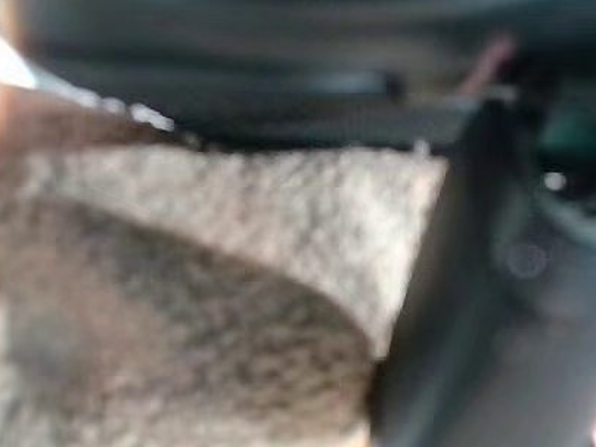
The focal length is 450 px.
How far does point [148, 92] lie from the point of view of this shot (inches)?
Somewhere near 3.0 inches.
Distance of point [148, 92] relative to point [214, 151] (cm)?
Just about 4.4 centimeters.
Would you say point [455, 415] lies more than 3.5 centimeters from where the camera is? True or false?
True.
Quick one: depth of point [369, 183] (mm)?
Depth: 110 millimeters.
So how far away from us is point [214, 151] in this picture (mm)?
Looks like 119 millimeters.
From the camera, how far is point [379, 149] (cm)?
Maybe 10.4 centimeters.
